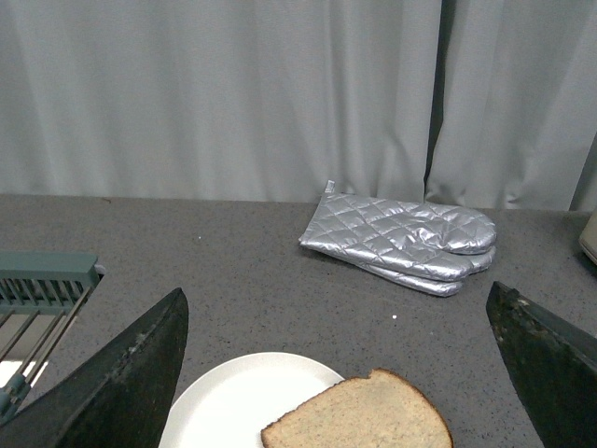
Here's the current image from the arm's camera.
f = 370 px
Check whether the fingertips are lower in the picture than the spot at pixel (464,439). No
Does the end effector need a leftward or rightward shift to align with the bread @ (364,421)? Right
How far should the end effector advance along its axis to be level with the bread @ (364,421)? 4.2 inches
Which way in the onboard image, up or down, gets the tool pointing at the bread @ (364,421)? Down
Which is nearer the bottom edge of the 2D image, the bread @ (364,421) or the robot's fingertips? The bread @ (364,421)
